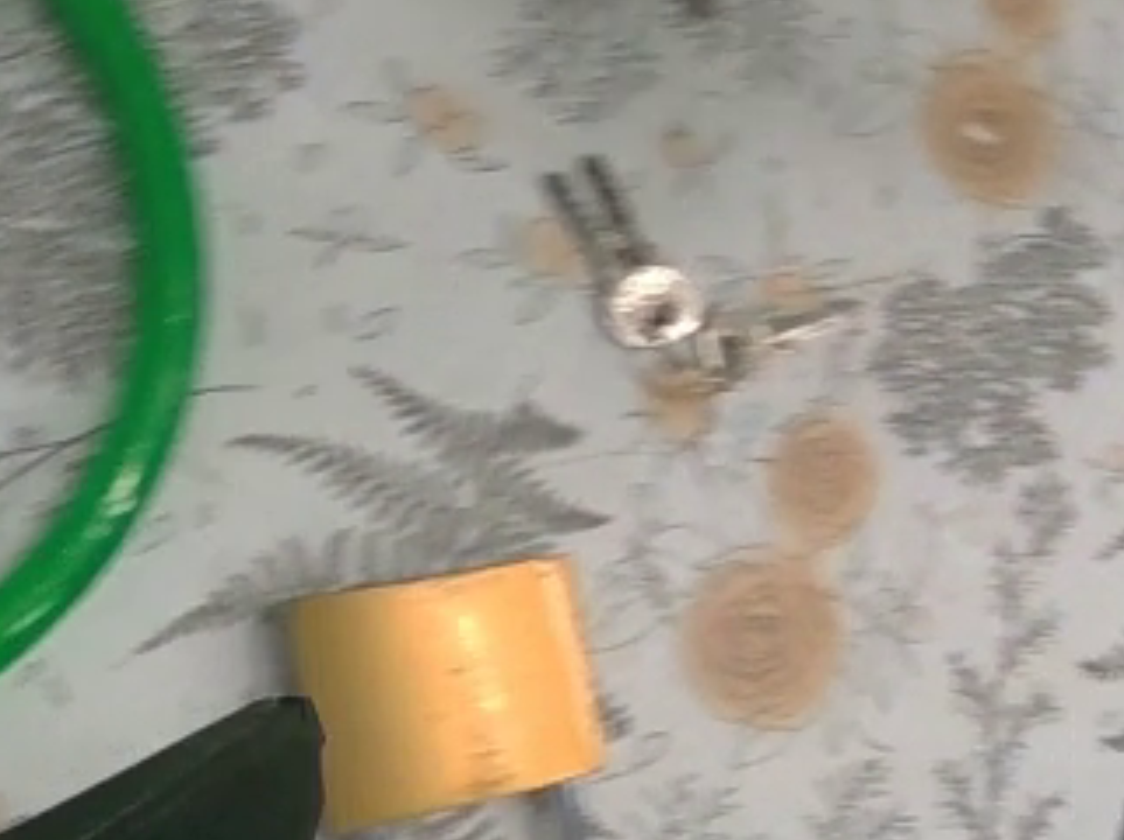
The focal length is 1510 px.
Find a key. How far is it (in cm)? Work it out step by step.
Pixel: (649, 295)
Endpoints: (585, 159), (669, 344)
Size in the image = sqrt((669 - 585)^2 + (344 - 159)^2) = 203 px
True size: about 4.4 cm
Depth = focal length * true size / size in the image = 1510 * 4.4 / 203 = 32.7 cm
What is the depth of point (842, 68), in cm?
36.6
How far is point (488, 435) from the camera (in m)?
0.32
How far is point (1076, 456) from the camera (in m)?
0.39
